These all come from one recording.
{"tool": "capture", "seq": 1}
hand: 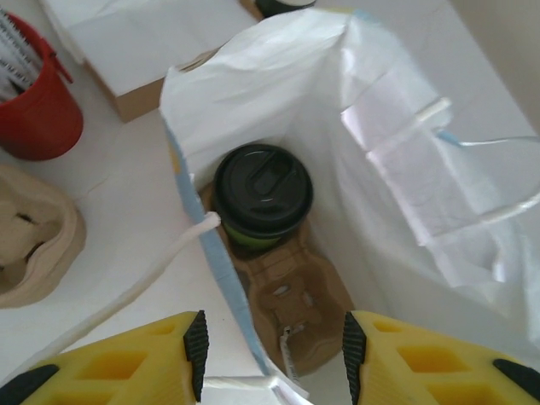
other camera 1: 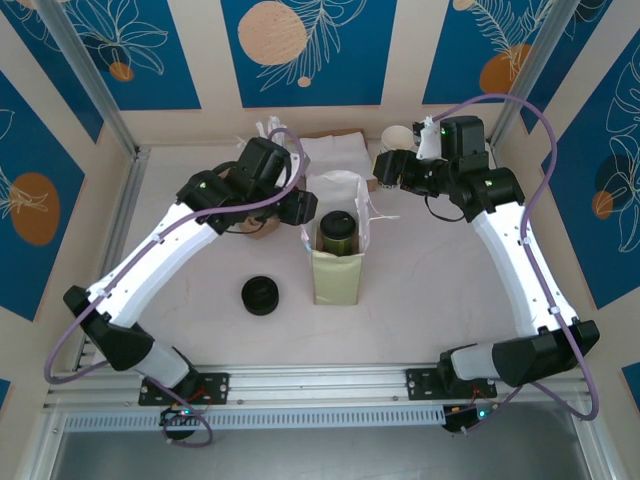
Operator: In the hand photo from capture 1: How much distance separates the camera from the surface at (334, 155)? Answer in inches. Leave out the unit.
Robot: 10.3
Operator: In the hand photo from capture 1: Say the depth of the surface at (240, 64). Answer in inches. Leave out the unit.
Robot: 7.0
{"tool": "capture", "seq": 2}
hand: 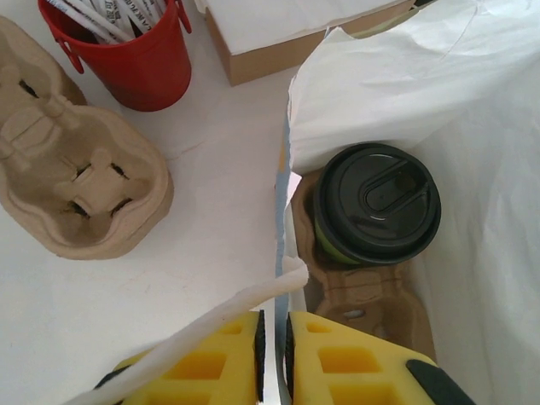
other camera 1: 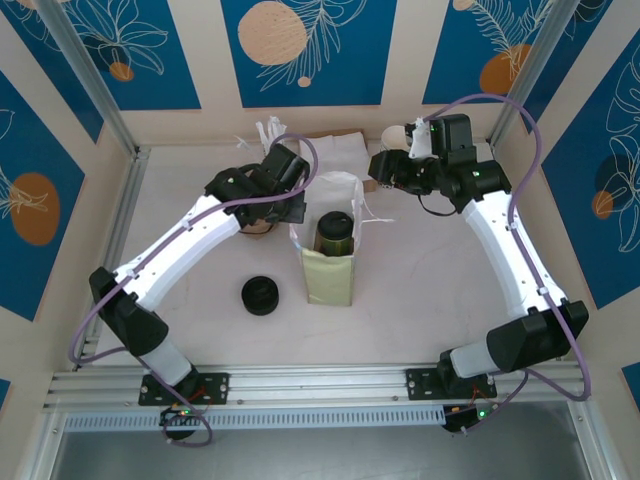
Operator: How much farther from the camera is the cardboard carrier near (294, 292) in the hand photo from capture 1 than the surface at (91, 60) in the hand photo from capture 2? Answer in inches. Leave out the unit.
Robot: 4.1
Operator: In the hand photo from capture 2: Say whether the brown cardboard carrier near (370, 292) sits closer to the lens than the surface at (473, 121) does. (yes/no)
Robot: no
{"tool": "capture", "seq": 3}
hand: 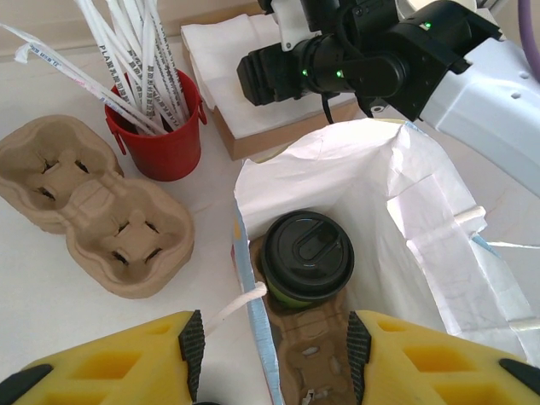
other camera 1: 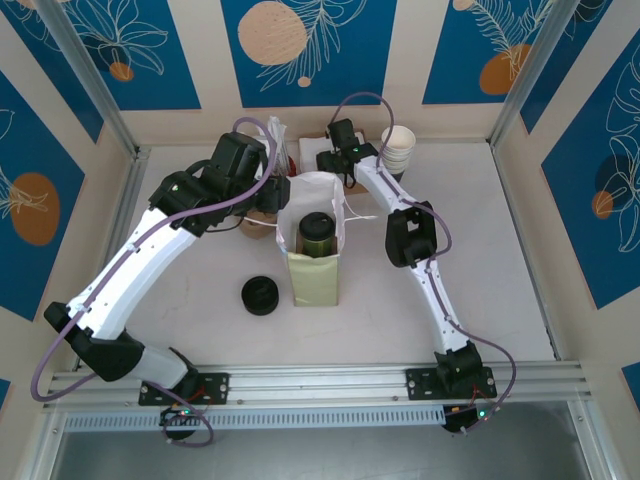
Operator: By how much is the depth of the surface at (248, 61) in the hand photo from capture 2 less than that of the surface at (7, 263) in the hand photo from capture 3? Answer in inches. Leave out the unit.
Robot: 2.0
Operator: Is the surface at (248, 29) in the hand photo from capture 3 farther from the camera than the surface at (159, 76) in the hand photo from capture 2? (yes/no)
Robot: yes
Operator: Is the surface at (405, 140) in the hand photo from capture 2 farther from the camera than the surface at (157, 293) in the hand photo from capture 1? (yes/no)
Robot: no
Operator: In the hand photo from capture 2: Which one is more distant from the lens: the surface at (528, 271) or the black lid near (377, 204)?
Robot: black lid near (377, 204)
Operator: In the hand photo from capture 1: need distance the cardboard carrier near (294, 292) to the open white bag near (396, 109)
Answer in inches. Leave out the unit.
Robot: 9.4
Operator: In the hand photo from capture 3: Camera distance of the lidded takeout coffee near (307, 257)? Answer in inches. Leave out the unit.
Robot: 12.3
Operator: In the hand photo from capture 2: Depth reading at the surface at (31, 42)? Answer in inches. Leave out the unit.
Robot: 10.2
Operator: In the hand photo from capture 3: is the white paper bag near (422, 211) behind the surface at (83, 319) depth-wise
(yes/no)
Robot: no
